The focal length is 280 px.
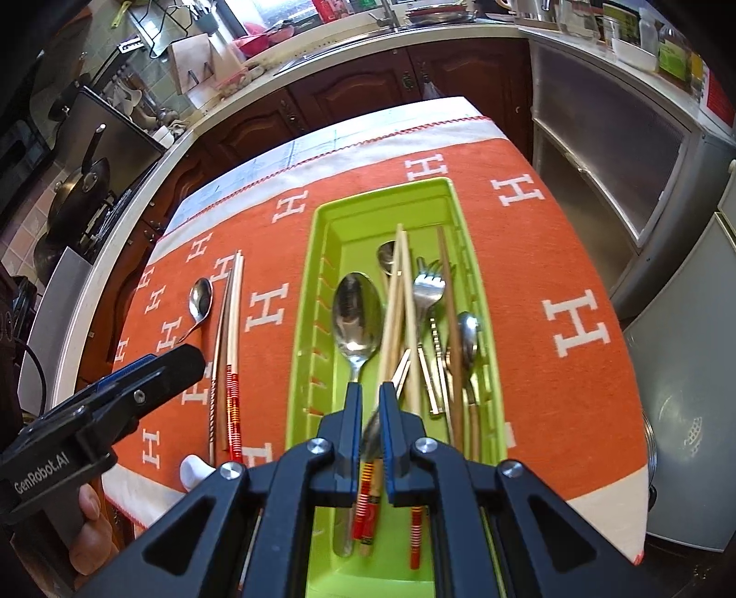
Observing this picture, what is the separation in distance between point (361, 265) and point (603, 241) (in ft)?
2.259

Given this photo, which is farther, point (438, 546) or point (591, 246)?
point (591, 246)

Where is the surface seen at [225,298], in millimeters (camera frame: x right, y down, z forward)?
(-160, -20, 285)

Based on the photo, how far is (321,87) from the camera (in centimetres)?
60.7

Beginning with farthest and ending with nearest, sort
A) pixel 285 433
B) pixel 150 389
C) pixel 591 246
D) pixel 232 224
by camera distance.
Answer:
pixel 591 246 → pixel 232 224 → pixel 285 433 → pixel 150 389

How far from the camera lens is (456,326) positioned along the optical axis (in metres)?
0.169

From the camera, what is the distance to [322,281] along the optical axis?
21.4 cm

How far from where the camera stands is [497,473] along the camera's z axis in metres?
0.065

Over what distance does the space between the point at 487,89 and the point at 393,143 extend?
0.626 metres

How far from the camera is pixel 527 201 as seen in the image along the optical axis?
0.723 feet

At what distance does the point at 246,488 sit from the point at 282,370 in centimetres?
16.5

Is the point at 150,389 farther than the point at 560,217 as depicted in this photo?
No

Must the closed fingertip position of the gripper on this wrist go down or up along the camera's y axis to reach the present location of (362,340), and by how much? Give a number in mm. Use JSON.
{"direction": "up", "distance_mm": 20}

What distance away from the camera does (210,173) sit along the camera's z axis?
75.4cm

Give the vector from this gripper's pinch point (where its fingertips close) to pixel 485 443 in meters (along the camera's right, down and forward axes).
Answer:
(0.066, 0.036, 0.011)

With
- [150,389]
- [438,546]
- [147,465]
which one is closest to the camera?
[438,546]

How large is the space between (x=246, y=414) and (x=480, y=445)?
184 mm

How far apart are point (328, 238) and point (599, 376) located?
237 millimetres

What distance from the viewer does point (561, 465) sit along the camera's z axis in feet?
0.411

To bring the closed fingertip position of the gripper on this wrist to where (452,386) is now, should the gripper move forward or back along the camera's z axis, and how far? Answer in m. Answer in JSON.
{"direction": "forward", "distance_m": 0.039}

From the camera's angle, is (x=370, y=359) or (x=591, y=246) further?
(x=591, y=246)

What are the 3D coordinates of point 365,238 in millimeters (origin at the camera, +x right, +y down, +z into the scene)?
(-3, -72, 254)

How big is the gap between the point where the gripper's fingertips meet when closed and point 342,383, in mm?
73

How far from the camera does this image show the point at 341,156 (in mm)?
351

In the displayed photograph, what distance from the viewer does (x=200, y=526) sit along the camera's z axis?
4.7 cm

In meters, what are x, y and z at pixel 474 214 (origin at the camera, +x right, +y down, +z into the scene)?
(0.097, -0.094, 0.233)
